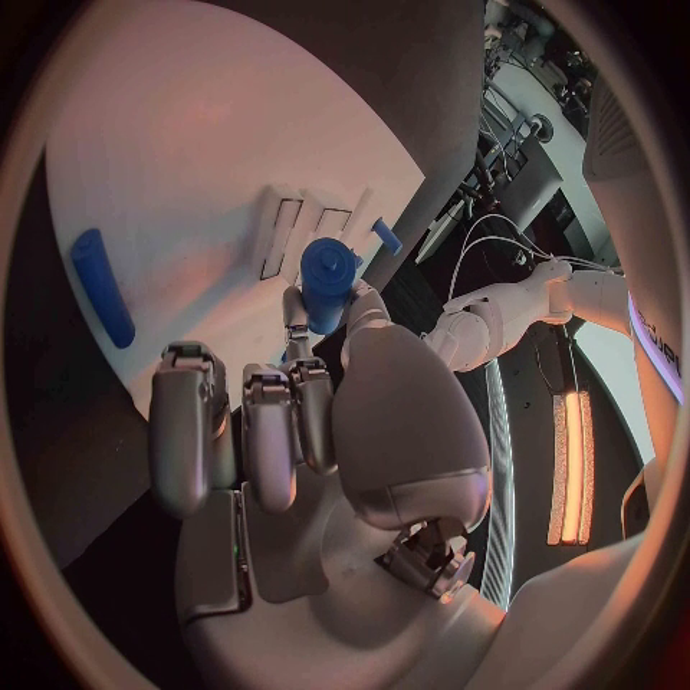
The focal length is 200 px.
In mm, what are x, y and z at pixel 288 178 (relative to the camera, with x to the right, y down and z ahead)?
(-33, -84, 104)

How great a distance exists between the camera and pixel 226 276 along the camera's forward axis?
0.121 meters

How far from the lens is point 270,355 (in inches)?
11.49

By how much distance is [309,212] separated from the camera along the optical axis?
0.119m

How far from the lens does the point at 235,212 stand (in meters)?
0.092

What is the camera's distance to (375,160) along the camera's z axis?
0.149m

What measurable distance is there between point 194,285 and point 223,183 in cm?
5.6

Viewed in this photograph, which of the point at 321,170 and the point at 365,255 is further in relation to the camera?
the point at 365,255

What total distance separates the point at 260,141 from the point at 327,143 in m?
0.049

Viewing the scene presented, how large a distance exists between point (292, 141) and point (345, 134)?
0.146 ft

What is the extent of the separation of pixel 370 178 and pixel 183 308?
187 millimetres

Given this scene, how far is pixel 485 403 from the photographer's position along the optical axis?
2101 mm

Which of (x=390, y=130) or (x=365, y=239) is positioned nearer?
(x=390, y=130)

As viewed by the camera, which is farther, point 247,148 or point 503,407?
point 503,407

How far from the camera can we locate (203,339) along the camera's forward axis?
0.461ft

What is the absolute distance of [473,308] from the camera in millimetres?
298

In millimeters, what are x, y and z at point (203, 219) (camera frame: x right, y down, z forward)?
(-72, -53, 79)
